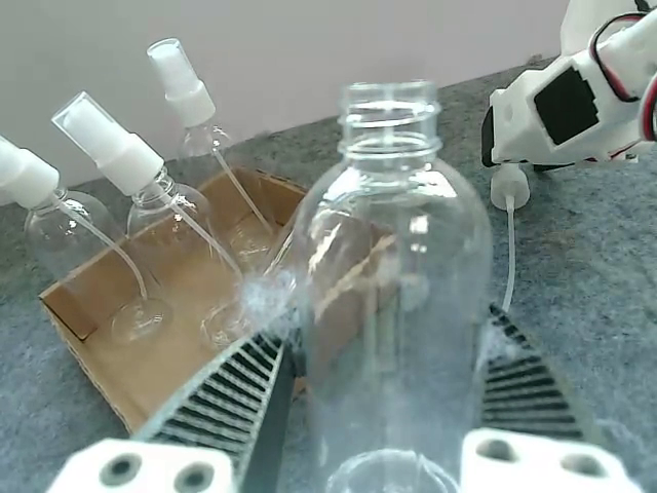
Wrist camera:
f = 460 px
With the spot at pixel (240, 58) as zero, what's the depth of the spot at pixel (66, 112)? -22.4 cm
